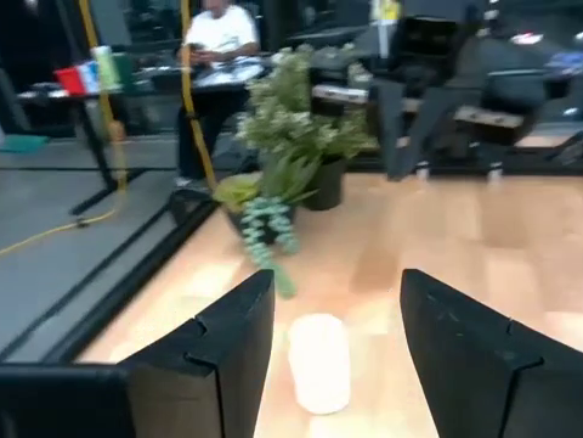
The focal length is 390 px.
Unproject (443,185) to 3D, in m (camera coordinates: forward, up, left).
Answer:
(0.607, 0.052, -0.236)

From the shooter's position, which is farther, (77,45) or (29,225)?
(77,45)

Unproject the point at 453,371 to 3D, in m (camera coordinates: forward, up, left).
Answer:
(0.078, -0.031, -0.033)

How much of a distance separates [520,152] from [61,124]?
4649 millimetres

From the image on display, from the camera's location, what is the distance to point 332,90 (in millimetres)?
356

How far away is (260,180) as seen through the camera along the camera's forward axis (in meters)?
0.49

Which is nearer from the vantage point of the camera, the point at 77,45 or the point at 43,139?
the point at 77,45

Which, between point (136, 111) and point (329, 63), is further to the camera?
point (136, 111)

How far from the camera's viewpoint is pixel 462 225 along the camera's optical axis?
50.6 centimetres

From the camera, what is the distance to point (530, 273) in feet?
1.35

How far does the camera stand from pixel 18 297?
1939 millimetres

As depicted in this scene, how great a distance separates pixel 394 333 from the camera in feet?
1.19

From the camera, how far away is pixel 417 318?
96 mm

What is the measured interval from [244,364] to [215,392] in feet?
0.05

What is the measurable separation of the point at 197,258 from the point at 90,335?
15.6cm

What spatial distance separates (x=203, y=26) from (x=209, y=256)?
8.229 ft

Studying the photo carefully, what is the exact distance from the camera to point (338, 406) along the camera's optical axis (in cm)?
30.4

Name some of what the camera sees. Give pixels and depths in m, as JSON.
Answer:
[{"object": "bottle", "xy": [317, 364], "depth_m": 0.280}]
